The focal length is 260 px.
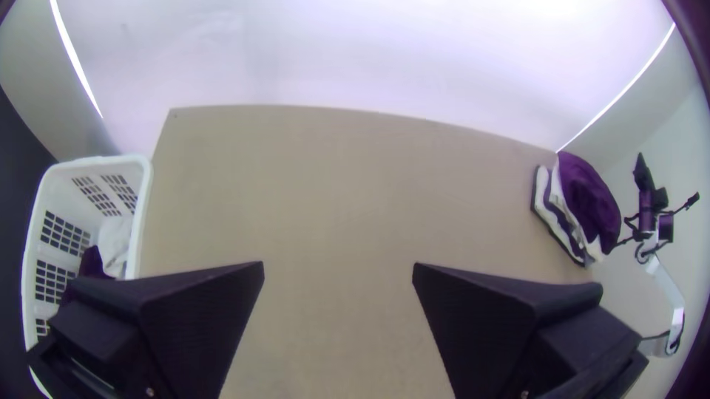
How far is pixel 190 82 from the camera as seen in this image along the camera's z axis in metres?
0.510

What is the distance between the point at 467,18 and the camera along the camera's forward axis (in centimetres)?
39.5

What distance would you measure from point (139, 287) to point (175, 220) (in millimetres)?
374

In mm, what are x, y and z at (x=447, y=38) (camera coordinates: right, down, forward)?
(251, -379, 451)

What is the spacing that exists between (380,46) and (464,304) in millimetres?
566

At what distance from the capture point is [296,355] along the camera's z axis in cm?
31.5

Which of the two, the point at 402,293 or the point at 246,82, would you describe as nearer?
the point at 402,293

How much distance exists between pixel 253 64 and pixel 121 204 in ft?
1.546

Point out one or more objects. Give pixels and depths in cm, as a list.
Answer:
- white basket (141,214): 33.7 cm

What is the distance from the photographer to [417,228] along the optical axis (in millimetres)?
437

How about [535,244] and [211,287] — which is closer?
[211,287]

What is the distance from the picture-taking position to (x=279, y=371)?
0.300 meters

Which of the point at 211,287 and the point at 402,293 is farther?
the point at 402,293

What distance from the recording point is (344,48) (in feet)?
1.602

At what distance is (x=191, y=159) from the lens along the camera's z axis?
40.5 cm

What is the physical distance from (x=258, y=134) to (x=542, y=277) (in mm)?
722

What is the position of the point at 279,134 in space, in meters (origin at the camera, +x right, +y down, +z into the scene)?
(-0.109, -0.133, 0.463)

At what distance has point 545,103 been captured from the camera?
59.7cm
